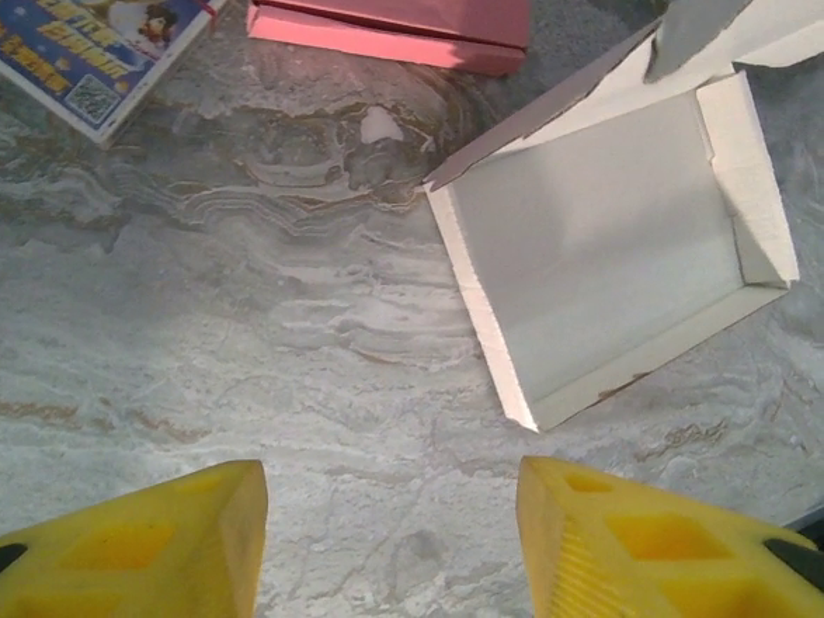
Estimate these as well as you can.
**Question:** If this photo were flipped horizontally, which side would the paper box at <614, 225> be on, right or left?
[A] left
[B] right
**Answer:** A

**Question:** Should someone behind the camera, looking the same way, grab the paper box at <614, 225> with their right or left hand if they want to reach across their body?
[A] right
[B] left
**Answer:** B

